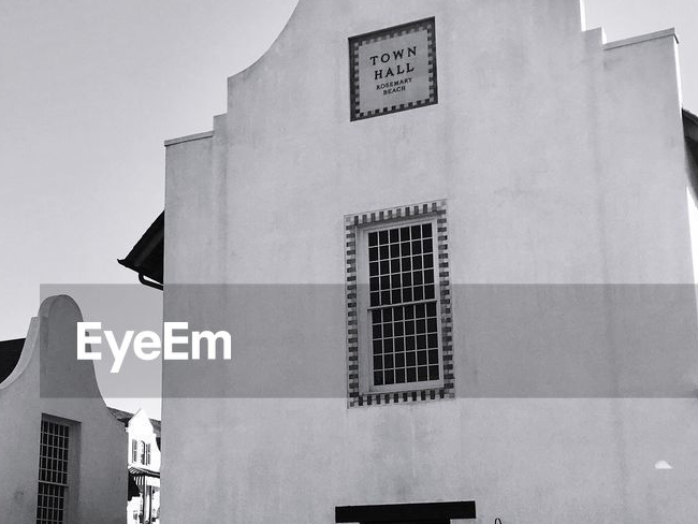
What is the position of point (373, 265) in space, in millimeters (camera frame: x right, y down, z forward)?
(389, 70, 18361)

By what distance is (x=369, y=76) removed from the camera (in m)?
19.0

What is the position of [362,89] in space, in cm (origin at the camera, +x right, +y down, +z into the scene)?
(21, -290, 1903)

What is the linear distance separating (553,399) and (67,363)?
41.0 feet

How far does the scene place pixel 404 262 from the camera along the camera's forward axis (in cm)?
1816

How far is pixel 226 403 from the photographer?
18.5 meters

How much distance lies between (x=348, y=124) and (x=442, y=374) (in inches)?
183

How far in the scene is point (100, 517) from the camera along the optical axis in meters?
25.0

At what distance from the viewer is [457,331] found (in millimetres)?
17261

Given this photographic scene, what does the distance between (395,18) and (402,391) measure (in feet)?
20.8

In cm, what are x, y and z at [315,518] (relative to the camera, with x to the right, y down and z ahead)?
(-53, 405, 1727)

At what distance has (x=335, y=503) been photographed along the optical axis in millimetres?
17174

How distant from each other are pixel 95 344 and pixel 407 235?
10349 millimetres

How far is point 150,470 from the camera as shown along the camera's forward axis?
67757 mm

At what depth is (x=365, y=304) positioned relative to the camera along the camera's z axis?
59.3 feet

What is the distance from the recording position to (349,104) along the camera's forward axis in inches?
748
